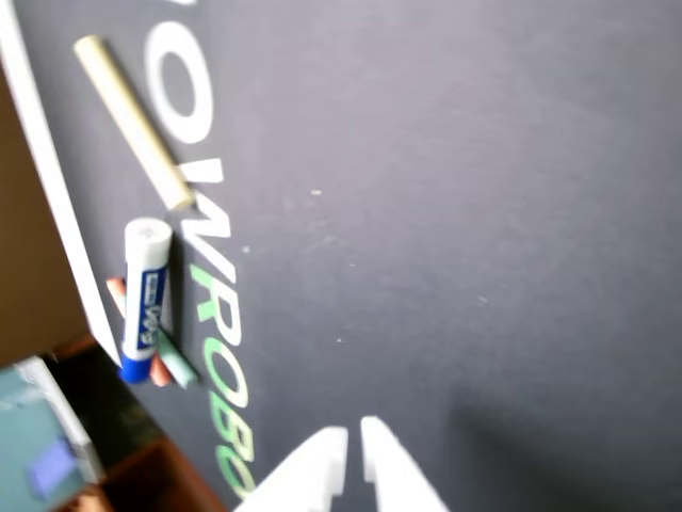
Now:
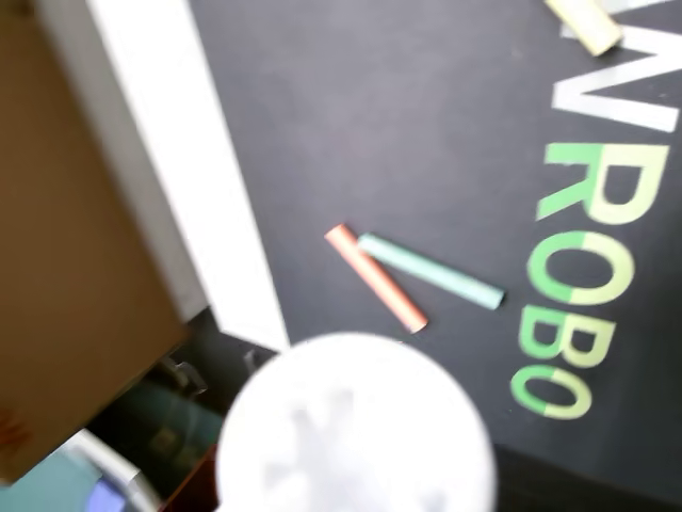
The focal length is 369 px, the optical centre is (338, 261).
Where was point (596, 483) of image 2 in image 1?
out of view
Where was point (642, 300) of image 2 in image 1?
[257, 415]
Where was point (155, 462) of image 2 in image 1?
[116, 435]
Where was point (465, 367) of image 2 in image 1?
[197, 429]
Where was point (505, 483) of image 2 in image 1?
out of view
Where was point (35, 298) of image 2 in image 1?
out of view
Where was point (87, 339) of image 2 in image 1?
out of view
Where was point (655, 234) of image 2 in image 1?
[249, 362]
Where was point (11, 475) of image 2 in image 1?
out of view
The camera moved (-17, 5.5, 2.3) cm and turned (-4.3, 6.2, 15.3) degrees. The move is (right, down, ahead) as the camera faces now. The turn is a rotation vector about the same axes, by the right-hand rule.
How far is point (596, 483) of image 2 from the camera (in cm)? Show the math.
Same point in image 1: out of view, so can't triangulate
Depth by eye ≈ 22.3 cm
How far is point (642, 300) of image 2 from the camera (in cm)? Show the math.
Same point in image 1: (257, 415)
Lens distortion: small
With the camera's turn undone = (257, 415) rotated by (4.3, -6.2, -15.3) degrees = (258, 408)
Shift in x = 258 − 642 = -384 px
Pixels from centre = 258 − 338 = -80 px
Depth = (focal length × move right − pixels from centre × move ahead) / shift = (369 × (-17) − (-80) × 2.3) / (-384) = (-6273 − (-184)) / (-384) = -6089 / (-384) = 15.9 cm
